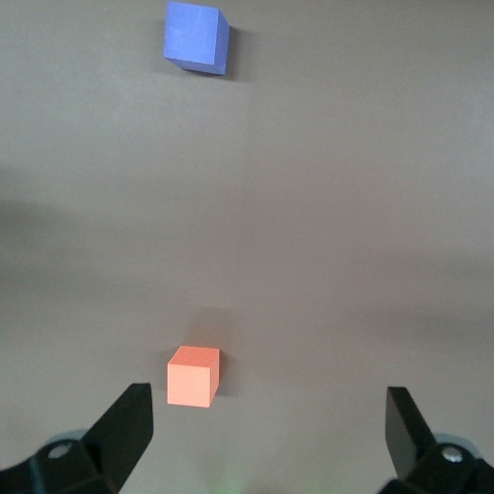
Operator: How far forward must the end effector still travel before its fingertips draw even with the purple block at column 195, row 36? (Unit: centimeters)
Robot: 31.9 cm.
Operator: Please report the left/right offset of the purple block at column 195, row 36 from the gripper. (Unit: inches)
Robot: Left by 4.1 in.
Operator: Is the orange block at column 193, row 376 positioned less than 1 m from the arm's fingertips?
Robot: Yes.
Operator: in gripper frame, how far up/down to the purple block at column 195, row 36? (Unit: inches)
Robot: Up by 10.5 in.
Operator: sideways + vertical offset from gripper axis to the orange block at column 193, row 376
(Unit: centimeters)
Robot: Left by 13.1 cm, down by 16.0 cm.
